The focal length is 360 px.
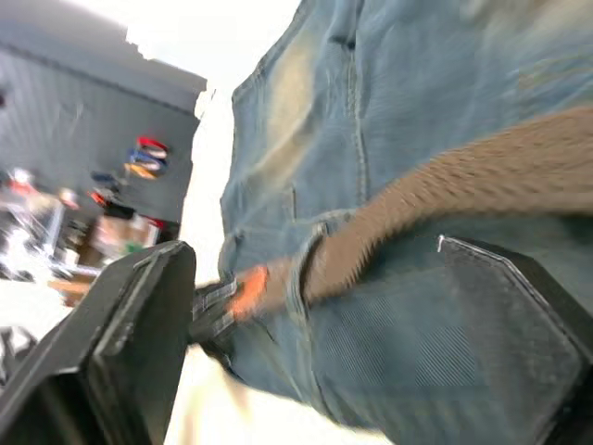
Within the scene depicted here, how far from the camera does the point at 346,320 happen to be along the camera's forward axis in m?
0.193

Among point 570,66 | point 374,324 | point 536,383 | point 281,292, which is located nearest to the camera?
point 536,383

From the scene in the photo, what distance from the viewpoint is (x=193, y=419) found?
37.3 cm

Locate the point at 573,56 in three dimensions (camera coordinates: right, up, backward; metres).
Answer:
(0.098, 0.057, -0.128)

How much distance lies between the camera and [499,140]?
0.131 m

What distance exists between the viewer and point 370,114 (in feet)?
0.736

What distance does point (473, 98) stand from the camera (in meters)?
0.160

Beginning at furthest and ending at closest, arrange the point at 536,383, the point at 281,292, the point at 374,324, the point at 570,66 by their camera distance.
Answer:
the point at 281,292
the point at 374,324
the point at 570,66
the point at 536,383

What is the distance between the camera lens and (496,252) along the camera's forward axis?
0.260 feet

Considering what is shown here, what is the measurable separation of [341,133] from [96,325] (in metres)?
0.214

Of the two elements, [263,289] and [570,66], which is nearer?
[570,66]

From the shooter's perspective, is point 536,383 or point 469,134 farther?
point 469,134

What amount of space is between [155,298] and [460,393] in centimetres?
12.2

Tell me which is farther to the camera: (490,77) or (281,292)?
(281,292)

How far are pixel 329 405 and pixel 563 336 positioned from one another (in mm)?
159

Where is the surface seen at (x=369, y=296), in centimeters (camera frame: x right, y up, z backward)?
(3.7, -4.0, -18.4)

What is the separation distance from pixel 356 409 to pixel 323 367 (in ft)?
0.090

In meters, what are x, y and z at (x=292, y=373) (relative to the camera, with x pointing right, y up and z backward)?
(-0.003, -0.099, -0.230)

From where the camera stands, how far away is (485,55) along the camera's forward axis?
16.0cm

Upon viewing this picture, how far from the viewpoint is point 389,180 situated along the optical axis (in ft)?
0.648

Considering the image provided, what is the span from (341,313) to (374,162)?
0.088 metres

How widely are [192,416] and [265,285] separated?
0.219 meters

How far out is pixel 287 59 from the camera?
1.287ft
